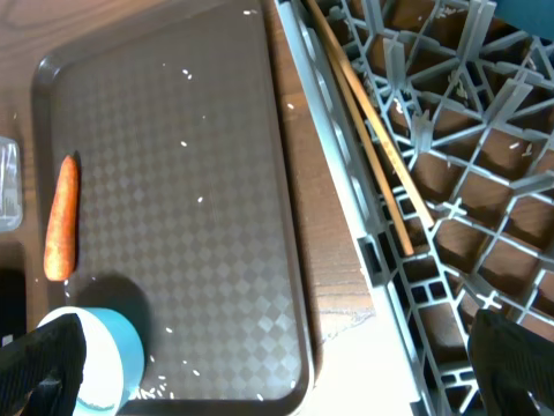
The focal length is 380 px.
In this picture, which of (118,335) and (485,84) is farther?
(118,335)

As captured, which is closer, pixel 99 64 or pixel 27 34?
pixel 99 64

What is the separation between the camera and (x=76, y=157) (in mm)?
428

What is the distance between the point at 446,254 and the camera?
0.292 metres

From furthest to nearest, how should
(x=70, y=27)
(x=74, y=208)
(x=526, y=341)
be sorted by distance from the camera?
(x=70, y=27) → (x=74, y=208) → (x=526, y=341)

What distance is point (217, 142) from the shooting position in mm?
364

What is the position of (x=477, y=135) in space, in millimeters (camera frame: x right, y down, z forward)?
(152, -55, 281)

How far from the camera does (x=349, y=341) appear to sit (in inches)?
12.42

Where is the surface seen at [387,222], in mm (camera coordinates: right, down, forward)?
(87, 11, 294)

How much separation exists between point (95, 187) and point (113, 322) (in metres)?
0.150

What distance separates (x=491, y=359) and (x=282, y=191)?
0.868ft

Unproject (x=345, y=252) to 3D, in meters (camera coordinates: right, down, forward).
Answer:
(0.059, 0.038, 0.319)

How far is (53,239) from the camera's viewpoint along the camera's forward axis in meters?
0.402

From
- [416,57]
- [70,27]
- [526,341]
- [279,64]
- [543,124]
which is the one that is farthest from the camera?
[70,27]

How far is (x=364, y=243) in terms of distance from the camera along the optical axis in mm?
224

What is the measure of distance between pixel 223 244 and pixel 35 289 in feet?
0.852

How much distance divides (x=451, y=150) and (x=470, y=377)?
0.773ft

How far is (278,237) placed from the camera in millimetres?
338

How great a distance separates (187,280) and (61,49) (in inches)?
12.32

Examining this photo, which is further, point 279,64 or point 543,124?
point 279,64

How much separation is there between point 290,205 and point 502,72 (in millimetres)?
193

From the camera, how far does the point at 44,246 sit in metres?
0.439

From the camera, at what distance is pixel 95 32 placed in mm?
425
